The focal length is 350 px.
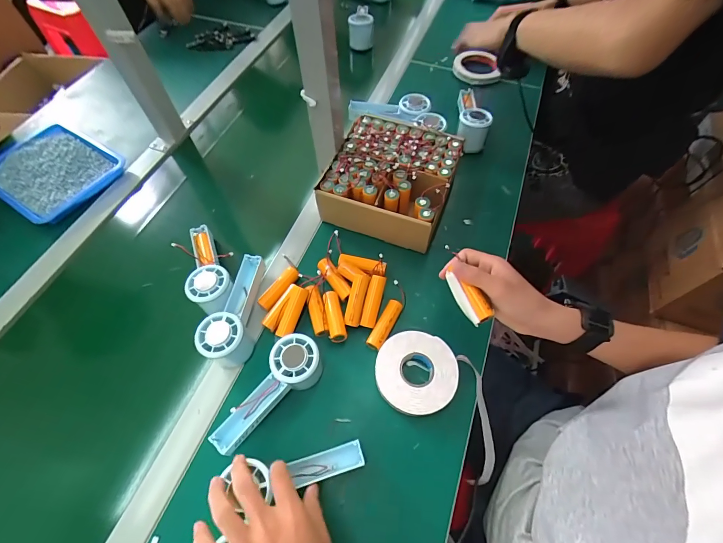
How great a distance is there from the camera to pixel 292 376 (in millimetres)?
401

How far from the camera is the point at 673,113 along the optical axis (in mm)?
536

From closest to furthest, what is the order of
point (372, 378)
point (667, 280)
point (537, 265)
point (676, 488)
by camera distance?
point (676, 488) → point (372, 378) → point (667, 280) → point (537, 265)

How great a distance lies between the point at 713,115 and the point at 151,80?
1152 mm

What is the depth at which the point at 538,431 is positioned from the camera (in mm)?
465

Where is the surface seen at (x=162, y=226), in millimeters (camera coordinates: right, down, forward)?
(-600, -137, 1050)

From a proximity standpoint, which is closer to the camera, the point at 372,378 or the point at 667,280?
the point at 372,378

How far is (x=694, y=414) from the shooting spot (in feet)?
0.813

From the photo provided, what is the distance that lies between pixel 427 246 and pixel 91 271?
955mm

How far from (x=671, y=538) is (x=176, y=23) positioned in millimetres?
1174

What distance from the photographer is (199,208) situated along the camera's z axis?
3.528ft

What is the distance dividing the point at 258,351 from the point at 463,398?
10.88 inches

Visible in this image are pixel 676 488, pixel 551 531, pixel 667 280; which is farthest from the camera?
pixel 667 280

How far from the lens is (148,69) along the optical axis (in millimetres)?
556

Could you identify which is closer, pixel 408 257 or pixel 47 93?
pixel 408 257

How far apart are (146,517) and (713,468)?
0.525 meters

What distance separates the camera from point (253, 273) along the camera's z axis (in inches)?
20.21

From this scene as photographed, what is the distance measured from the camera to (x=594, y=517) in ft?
0.963

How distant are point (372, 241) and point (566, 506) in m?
0.391

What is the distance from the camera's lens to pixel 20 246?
56.2 centimetres

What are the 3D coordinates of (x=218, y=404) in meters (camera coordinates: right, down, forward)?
(-0.184, 0.170, 0.446)

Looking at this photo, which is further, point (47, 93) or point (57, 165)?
point (47, 93)

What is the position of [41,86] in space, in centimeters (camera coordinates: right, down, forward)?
(-138.3, -79.9, 150.0)
